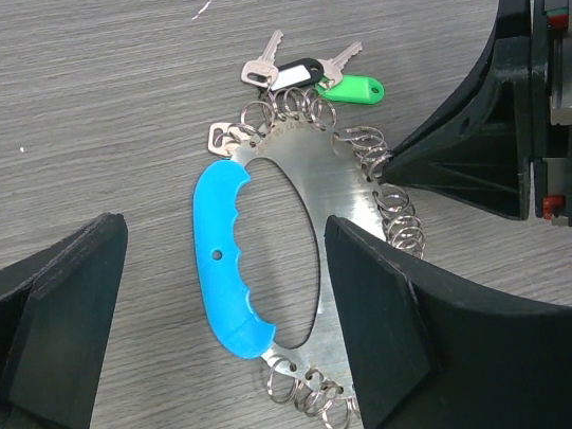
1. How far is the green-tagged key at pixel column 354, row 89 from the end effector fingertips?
18.0 cm.
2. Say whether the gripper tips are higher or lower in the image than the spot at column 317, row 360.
Higher.
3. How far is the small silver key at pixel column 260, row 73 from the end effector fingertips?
16.6 cm.
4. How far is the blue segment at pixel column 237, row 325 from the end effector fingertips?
10.2 cm.
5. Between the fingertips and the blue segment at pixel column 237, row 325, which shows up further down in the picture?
The blue segment at pixel column 237, row 325.
